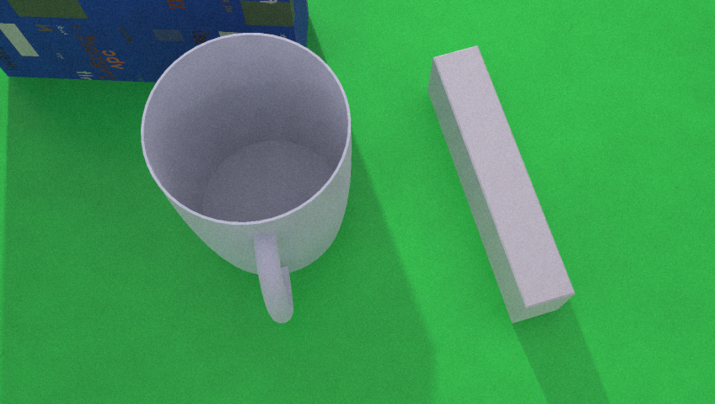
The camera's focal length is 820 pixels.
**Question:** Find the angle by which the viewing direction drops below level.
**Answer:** 71 degrees

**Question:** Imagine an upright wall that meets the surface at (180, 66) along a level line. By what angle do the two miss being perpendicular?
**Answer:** 89 degrees

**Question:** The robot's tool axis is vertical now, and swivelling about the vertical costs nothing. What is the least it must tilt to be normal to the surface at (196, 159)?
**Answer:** 85 degrees

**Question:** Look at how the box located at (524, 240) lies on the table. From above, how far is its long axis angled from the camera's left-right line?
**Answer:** 73 degrees

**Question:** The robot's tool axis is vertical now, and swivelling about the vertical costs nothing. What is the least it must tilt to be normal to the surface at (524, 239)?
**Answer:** 0 degrees

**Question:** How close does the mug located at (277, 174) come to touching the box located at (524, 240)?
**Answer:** 6.0 cm

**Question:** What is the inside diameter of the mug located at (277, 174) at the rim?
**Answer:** 8.6 cm

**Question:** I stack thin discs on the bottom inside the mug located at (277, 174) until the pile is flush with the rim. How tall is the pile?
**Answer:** 10.6 cm

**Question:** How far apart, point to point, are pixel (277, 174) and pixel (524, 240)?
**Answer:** 14.0 cm

